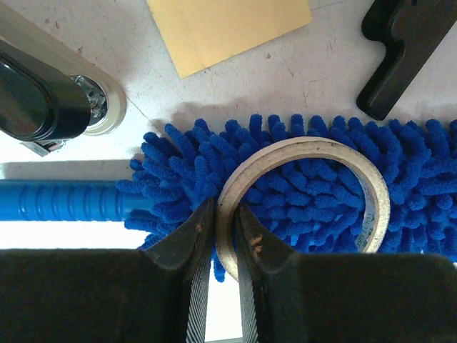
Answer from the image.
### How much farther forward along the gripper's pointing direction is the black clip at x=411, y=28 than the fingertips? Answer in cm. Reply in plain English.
The black clip at x=411, y=28: 6.6 centimetres.

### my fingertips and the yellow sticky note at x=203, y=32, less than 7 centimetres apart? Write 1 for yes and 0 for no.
0

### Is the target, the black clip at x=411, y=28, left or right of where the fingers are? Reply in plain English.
Right, that's it.

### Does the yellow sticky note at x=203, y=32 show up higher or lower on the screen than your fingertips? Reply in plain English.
In the photo, the yellow sticky note at x=203, y=32 appears higher than the fingertips.

